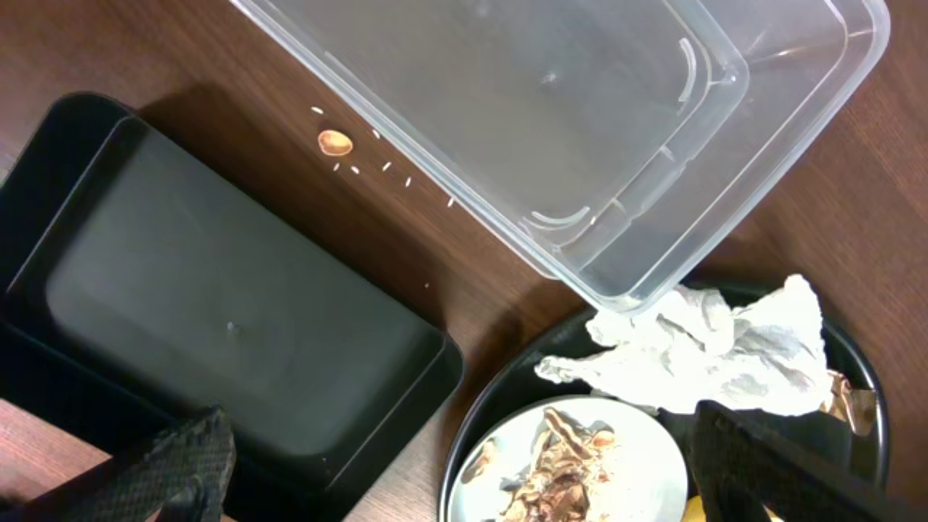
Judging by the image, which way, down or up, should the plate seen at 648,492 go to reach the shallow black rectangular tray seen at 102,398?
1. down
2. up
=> 2
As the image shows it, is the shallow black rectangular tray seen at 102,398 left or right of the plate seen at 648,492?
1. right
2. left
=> 2
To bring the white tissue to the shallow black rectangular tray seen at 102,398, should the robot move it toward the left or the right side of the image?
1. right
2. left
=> 2
